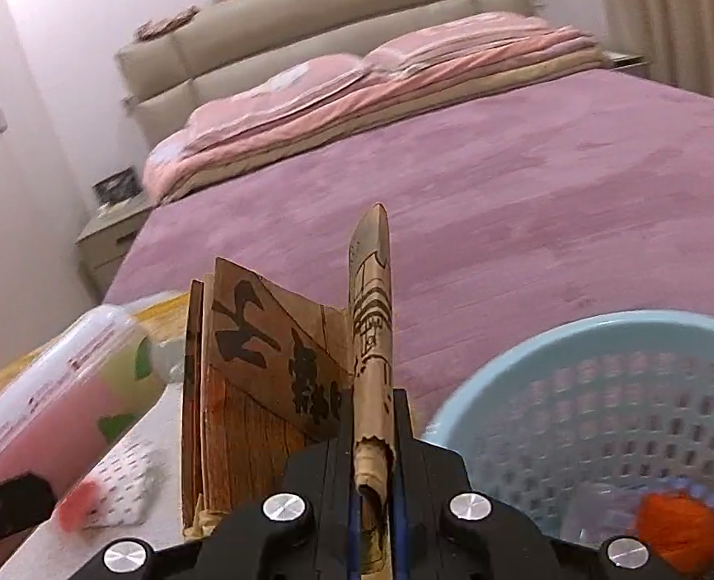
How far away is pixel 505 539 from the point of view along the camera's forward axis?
0.068m

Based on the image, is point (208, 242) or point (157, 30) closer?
point (208, 242)

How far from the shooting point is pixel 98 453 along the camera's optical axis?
175 mm

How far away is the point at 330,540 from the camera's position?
74 millimetres

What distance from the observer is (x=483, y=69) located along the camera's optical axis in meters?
1.595

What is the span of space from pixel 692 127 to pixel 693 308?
0.702 m

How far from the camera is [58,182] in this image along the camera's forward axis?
2.127m

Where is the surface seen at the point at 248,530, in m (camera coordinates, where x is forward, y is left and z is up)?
(0.072, 0.017, -0.037)

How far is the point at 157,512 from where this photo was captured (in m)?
0.280

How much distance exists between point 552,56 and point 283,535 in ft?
6.242

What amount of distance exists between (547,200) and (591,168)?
158 mm

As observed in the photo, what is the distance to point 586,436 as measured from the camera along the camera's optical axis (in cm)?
36.5

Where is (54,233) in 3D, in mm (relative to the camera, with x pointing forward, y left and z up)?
(2006, 1371, 250)

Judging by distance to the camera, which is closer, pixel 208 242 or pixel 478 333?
pixel 478 333

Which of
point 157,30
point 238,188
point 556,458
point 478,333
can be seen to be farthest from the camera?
point 157,30

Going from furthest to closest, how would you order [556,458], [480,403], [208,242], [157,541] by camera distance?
[208,242] > [556,458] > [480,403] > [157,541]

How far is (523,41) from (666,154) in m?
0.967

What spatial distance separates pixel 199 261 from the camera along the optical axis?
3.623 ft

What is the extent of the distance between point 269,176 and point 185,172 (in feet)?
1.078

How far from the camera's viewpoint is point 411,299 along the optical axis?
736 millimetres

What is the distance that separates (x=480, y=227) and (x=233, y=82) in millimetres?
1577

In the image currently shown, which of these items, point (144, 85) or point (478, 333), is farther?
point (144, 85)

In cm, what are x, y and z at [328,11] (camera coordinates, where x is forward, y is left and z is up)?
(196.0, 13.1, 119.9)
